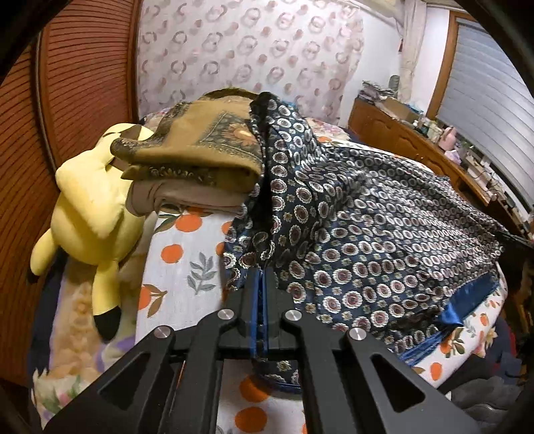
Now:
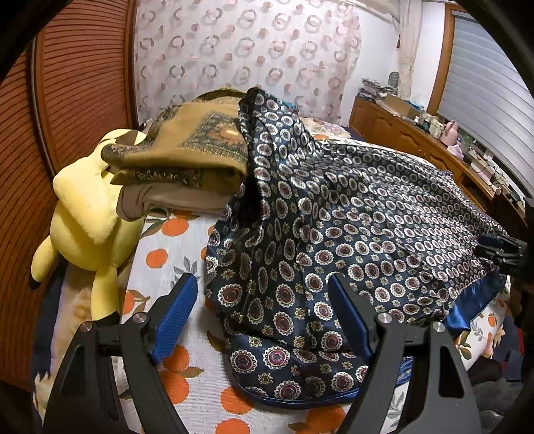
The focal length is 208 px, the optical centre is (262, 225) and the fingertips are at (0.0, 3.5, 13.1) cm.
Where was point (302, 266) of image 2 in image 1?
[311, 264]
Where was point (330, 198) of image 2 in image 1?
[341, 200]
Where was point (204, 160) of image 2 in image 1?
[219, 159]
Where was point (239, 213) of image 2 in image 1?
[252, 211]
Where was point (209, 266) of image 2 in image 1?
[227, 262]
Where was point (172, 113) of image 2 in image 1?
[182, 110]
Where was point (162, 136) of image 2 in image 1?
[174, 133]
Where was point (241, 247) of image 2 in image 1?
[256, 245]
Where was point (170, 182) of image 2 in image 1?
[183, 179]
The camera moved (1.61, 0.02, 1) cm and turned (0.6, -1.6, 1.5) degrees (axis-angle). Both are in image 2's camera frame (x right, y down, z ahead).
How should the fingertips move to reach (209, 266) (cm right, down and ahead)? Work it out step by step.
Match in image 1: (227, 262)
Lens distortion: small
Corrected for the turn = (227, 262) rotated by (-0.6, 1.6, -1.5) degrees = (234, 265)
Parallax in x = 234 − 209 = 25 px
Pixels from centre = 234 − 262 = -28 px
Depth = (focal length × move right − pixels from centre × move ahead) / parallax = (208 × 1.61 − (-28) × 1) / 25 = (334.88 − (-28)) / 25 = 362.88 / 25 = 14.5 cm
Right of the camera ≈ -3.8 cm
Down from the camera ≈ 3.0 cm
From the fingertips = (right, down, depth) − fingertips = (-3.8, 3.0, 14.5) − (0.0, 3.5, 13.1) = (-3.8, -0.5, 1.4) cm
Would the fingertips close on that exact spot? no
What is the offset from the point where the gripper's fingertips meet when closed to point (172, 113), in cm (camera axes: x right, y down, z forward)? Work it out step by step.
Match in image 1: (182, 110)
Lens distortion: too large to triangulate
Depth by eye ≈ 24.4 cm
Right of the camera ≈ -12.8 cm
Down from the camera ≈ -15.9 cm
From the fingertips = (right, down, depth) − fingertips = (-12.8, -15.9, 24.4) − (0.0, 3.5, 13.1) = (-12.8, -19.4, 11.3) cm
Would the fingertips close on that exact spot? no
